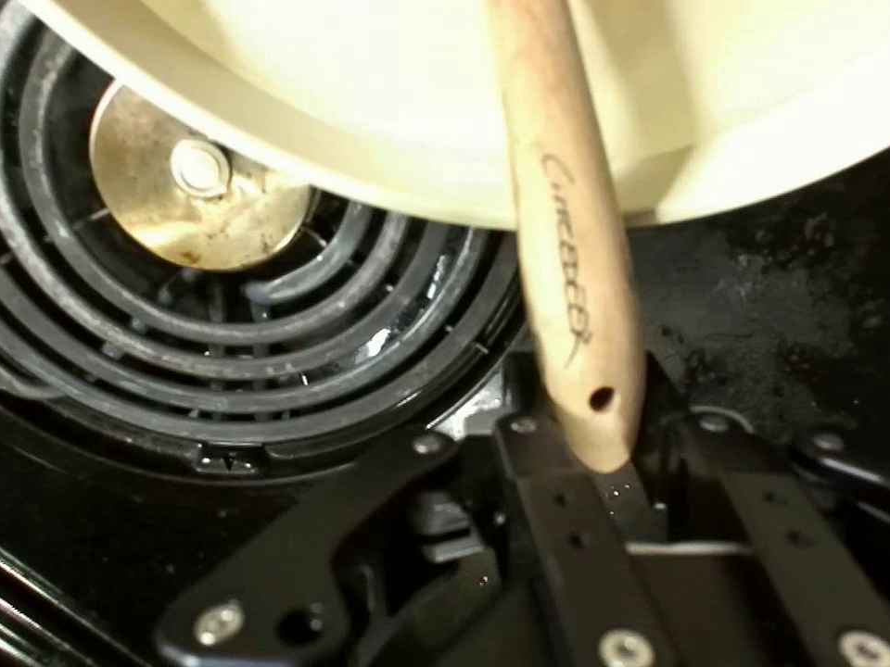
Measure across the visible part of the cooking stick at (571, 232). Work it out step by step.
True size ~ 2.1 cm
Endpoints: (518, 240), (623, 225)
Size in pixels = sqrt((623 - 518)**2 + (240 - 225)**2) = 106 px
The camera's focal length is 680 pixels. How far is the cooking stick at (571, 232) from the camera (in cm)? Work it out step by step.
Distance from the camera = focal length * true size / size in pixels = 680 * 2.1 / 106 = 13.5 cm
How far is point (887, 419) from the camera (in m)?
0.256
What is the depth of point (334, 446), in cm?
23.5
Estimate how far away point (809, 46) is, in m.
0.172
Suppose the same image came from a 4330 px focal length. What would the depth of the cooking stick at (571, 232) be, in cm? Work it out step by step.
Distance from the camera = focal length * true size / size in pixels = 4330 * 2.1 / 106 = 85.8 cm
